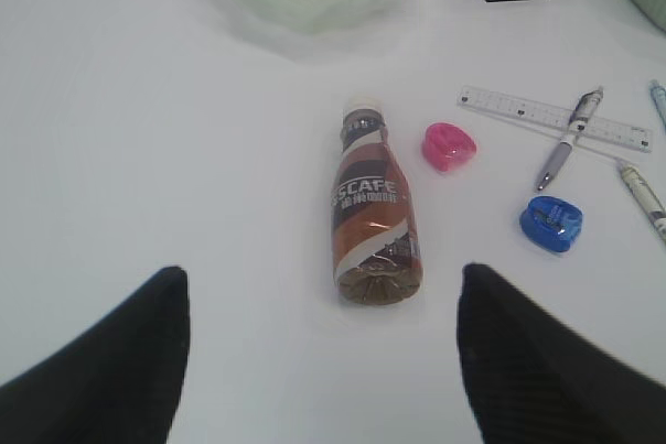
Only counting the approach direction, the pink sharpener seen at (449, 147) is forward of the fingertip plane by 31.9 centimetres.
Relative to my fingers, the bottle seen at (375, 240) is on my right.
The side-to-side move that centers the gripper on the pink sharpener seen at (449, 147) is 10.7 centimetres right.
Measured along the approach axis, the fingertips are short of the bottle seen at (375, 240) by 19.7 centimetres.
